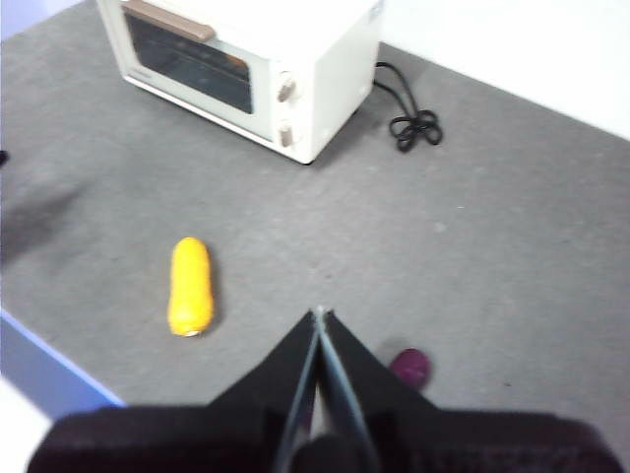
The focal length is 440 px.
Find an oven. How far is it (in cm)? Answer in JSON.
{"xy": [324, 59], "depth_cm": 53.7}
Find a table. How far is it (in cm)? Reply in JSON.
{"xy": [492, 237], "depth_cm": 63.7}
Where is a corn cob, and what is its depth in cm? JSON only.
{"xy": [189, 285], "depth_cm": 51.9}
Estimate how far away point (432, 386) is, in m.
0.51
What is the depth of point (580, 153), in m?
0.75
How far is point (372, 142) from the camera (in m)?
0.73
